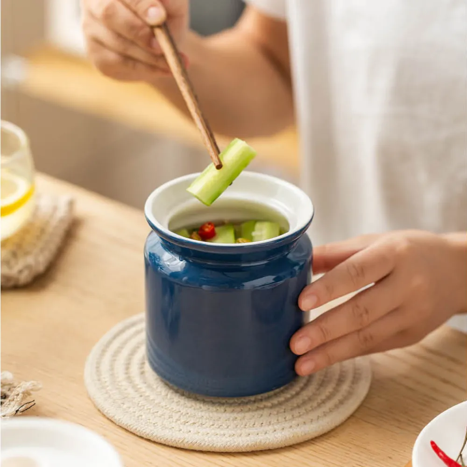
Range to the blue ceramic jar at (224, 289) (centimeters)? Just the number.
63.8
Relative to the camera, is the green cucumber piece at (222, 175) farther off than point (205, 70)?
no
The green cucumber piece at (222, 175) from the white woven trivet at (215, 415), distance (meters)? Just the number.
0.146
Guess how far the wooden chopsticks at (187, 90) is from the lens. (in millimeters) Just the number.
698
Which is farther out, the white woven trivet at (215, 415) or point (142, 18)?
point (142, 18)
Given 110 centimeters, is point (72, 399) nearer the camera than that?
yes
